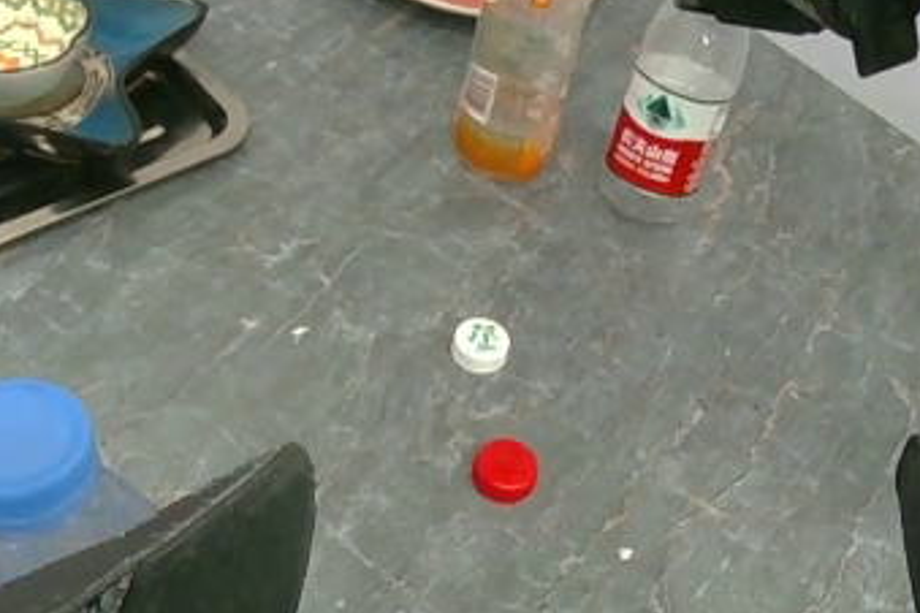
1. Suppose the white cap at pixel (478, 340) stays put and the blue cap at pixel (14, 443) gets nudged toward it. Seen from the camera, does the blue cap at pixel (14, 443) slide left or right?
Right
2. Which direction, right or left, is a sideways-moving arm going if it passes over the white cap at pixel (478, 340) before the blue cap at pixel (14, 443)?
Left
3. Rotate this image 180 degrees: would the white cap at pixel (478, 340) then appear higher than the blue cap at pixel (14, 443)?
No
